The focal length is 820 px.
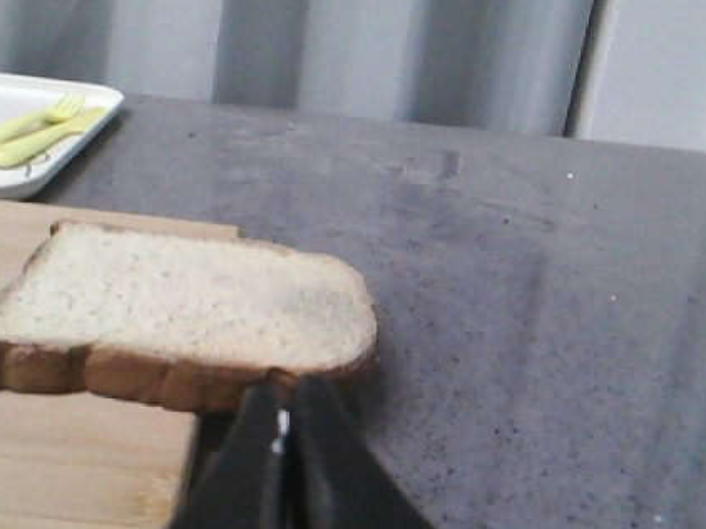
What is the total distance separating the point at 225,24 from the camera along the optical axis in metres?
0.72

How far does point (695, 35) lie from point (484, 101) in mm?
181

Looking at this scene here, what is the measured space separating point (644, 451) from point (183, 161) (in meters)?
0.36

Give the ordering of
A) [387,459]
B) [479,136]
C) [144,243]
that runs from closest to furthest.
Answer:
[387,459] < [144,243] < [479,136]

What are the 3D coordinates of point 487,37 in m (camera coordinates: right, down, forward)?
(0.122, -0.207, 0.755)

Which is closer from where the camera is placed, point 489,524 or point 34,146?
point 489,524

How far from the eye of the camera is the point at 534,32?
2.444 feet

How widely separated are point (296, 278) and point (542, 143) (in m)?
0.47

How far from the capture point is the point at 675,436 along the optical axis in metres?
0.33

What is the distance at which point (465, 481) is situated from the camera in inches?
11.21

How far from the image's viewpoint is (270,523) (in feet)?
0.26

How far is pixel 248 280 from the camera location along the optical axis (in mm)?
325

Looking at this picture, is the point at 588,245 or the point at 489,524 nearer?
the point at 489,524

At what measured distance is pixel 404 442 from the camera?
0.984ft

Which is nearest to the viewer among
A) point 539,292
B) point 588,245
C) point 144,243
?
point 144,243

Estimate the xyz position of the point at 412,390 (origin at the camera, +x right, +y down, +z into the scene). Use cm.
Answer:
(2.3, 4.9, 33.1)

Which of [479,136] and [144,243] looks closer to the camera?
[144,243]

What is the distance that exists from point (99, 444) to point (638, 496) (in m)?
0.18

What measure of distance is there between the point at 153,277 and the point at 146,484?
10.1cm

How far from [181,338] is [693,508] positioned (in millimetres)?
178

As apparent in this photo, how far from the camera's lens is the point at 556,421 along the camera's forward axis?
0.33 metres

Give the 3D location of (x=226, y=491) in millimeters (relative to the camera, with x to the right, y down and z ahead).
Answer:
(-13, 23, 84)

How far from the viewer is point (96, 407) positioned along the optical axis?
0.26 metres
